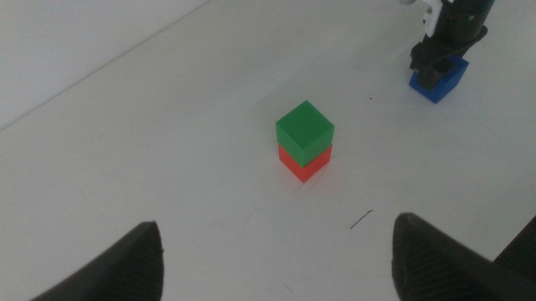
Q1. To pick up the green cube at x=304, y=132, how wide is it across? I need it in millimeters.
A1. 65 mm

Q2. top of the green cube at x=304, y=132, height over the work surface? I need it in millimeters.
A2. 114 mm

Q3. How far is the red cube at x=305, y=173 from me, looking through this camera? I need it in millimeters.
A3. 485 mm

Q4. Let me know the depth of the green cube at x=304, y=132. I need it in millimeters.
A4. 424 mm

